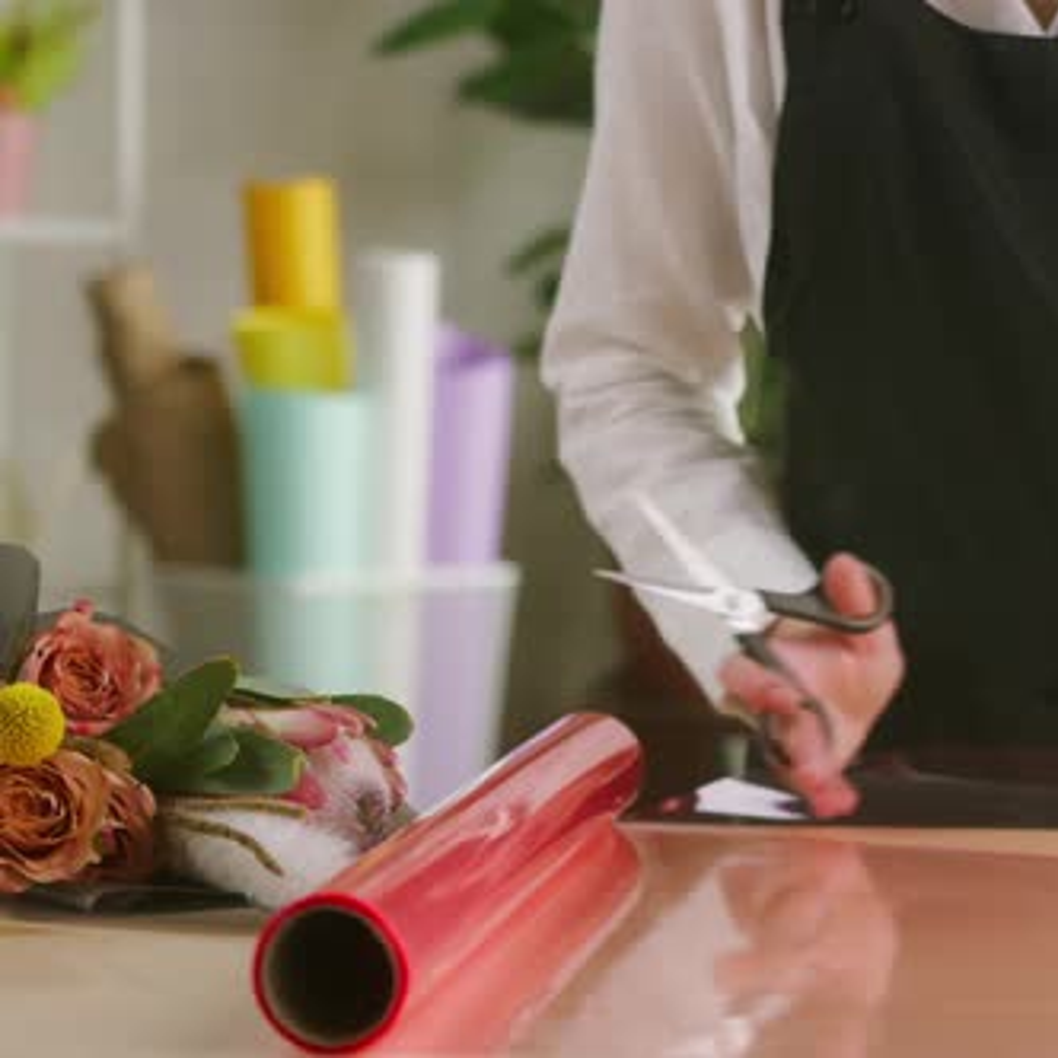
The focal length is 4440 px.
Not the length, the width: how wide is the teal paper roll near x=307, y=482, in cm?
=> 12.2 cm
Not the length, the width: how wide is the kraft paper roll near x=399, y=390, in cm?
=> 6.5 cm
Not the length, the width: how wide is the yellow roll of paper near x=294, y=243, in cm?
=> 8.2 cm
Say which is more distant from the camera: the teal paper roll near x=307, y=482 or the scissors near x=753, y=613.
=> The teal paper roll
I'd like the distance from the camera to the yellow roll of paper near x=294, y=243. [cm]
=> 404.5 cm
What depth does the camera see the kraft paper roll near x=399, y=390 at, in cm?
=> 409.2 cm
